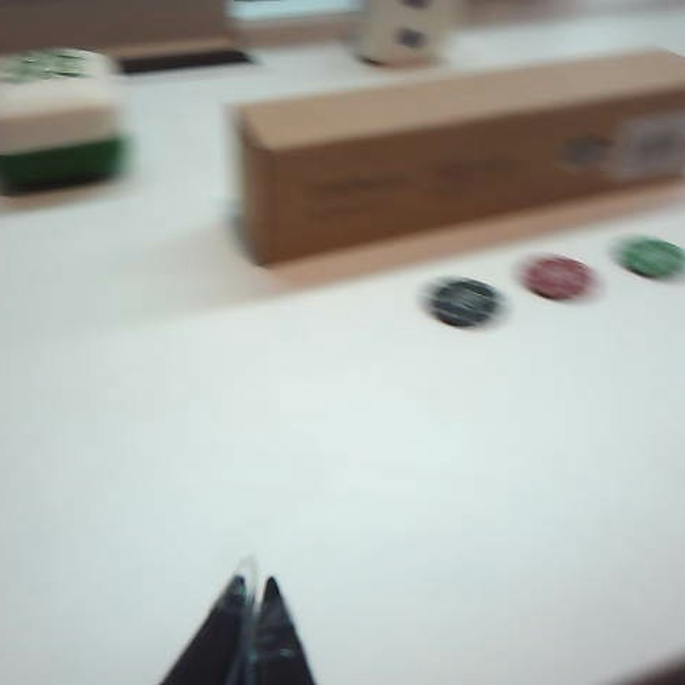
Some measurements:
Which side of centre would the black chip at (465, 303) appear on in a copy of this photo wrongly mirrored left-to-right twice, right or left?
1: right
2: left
1
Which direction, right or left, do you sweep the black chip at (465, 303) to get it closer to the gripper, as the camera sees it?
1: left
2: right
1
